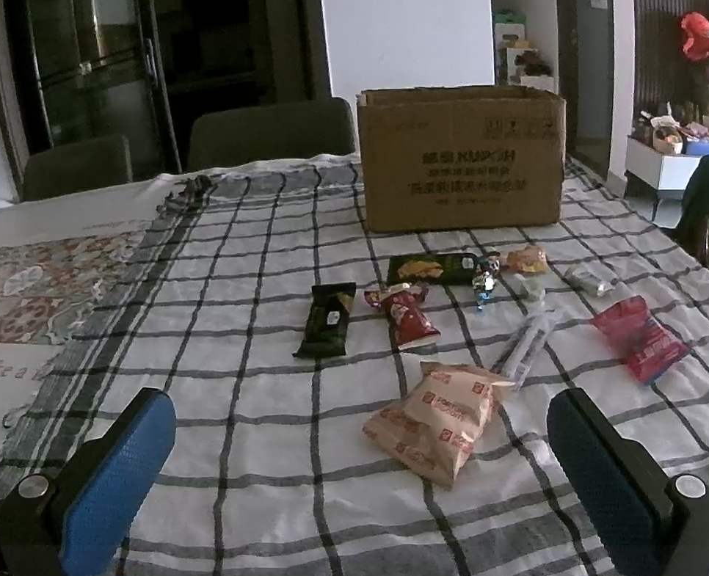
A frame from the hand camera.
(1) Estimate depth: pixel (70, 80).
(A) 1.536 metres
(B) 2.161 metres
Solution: (A) 1.536 metres
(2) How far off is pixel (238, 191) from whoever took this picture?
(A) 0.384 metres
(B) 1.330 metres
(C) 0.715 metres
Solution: (C) 0.715 metres
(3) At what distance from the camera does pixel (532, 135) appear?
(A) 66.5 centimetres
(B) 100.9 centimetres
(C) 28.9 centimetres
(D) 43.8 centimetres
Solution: (D) 43.8 centimetres
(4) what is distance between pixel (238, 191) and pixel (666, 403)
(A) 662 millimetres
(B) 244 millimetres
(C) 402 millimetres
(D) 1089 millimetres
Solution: (A) 662 millimetres
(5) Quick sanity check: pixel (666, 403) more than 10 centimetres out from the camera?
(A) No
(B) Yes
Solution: (B) Yes
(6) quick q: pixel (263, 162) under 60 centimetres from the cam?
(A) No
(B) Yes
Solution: (A) No
